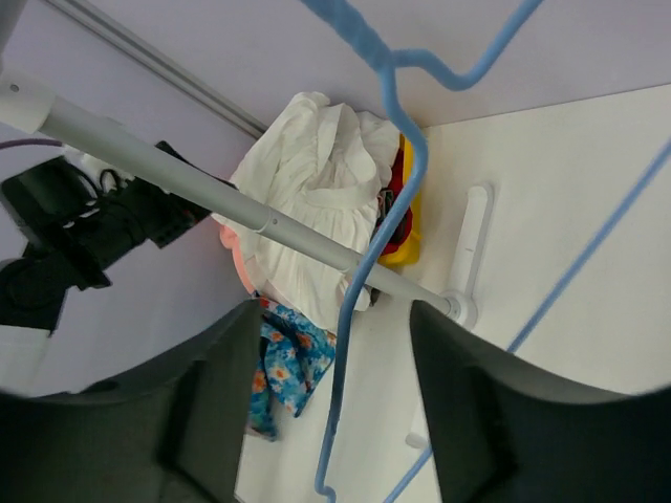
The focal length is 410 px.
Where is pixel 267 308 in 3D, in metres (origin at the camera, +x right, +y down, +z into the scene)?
(-0.124, 0.091, 0.711)

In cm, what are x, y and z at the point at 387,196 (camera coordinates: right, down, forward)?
(6.8, -8.5, 58.6)

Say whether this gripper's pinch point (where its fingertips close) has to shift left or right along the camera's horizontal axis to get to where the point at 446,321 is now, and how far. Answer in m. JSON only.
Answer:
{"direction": "right", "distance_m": 0.032}

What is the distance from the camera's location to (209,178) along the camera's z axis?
0.848 ft

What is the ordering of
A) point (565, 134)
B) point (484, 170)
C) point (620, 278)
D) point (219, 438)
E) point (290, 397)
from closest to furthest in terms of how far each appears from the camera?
point (219, 438) < point (620, 278) < point (565, 134) < point (484, 170) < point (290, 397)

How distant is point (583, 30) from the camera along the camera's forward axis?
0.438 metres

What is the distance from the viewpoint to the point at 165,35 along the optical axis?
64.8 centimetres

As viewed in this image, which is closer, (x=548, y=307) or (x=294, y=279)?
(x=548, y=307)

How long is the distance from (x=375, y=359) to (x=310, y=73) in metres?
0.456

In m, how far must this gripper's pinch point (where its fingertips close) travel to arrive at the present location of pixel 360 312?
0.530

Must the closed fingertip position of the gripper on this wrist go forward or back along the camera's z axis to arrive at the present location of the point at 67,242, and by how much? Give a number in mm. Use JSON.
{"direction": "forward", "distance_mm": 245}

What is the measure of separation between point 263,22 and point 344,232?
1.013 ft

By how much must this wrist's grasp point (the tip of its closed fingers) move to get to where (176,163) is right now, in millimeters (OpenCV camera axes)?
(-94, -73, 91)

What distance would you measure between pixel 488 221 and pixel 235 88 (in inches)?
20.06

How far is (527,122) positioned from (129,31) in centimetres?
64.3

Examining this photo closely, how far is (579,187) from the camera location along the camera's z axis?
50.4cm

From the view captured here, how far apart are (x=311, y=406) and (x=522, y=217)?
0.436 meters

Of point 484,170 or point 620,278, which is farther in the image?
point 484,170

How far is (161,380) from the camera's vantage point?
77mm

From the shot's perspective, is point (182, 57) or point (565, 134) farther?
point (182, 57)

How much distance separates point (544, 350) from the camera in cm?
47.1

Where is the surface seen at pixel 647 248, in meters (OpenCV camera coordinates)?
(0.330, -0.008, 0.436)

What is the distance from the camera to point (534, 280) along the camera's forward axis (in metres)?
0.505

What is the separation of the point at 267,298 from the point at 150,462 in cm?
65.8

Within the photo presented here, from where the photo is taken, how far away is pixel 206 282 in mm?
830

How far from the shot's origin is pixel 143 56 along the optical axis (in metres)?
0.693

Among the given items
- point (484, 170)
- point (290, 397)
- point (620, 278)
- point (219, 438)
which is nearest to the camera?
point (219, 438)
